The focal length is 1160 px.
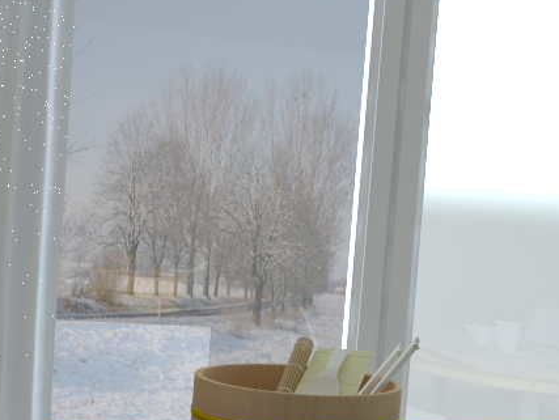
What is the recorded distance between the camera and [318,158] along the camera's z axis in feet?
11.5

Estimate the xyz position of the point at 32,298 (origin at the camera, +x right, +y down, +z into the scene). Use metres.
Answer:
(-0.65, 0.24, 3.16)

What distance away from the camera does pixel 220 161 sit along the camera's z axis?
11.3 ft

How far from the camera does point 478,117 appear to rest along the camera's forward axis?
3.63 m

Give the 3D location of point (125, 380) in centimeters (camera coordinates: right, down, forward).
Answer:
(-44, 49, 340)

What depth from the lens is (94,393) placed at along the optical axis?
3380 mm

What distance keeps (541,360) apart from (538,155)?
26.3 inches

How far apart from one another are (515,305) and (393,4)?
1029 millimetres

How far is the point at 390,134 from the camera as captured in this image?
139 inches

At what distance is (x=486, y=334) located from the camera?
365 centimetres

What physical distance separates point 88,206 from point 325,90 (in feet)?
2.55

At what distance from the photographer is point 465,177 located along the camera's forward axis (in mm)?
3621

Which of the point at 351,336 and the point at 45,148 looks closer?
the point at 45,148

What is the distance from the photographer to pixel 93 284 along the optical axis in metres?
3.37

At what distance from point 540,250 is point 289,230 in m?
0.83

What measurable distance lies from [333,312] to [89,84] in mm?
980

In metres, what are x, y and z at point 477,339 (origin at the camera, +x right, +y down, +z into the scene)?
(0.63, 0.41, 3.64)

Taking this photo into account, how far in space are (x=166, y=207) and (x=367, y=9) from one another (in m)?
0.86

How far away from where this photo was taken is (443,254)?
3.61 metres

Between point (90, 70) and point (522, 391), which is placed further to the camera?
point (522, 391)

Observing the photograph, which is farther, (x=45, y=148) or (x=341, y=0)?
(x=341, y=0)
